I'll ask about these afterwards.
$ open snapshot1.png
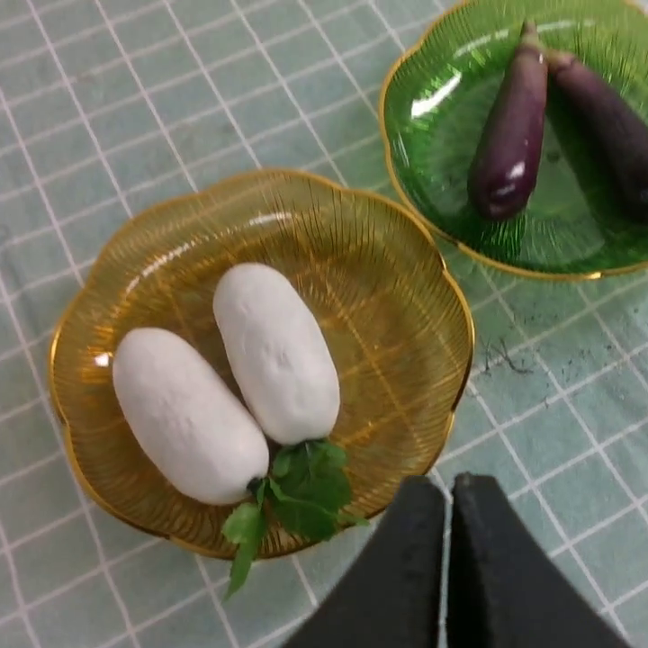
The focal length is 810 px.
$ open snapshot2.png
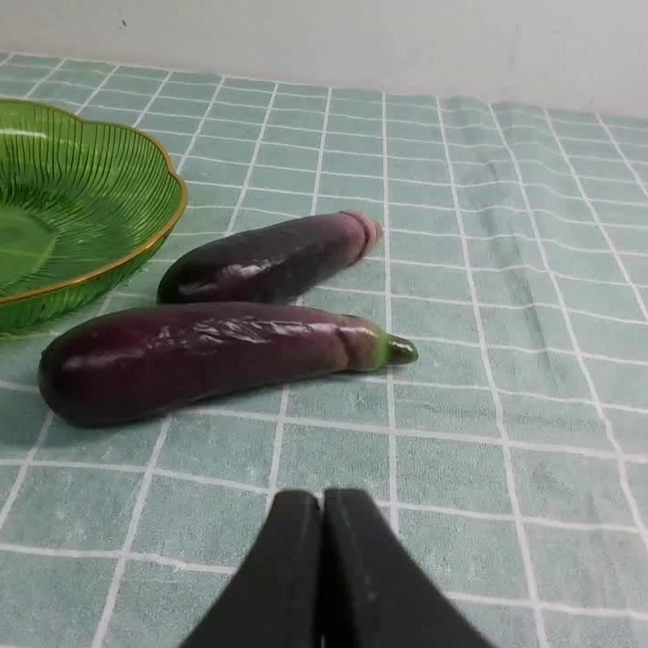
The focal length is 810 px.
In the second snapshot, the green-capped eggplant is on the left.
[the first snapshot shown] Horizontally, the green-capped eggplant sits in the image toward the right.
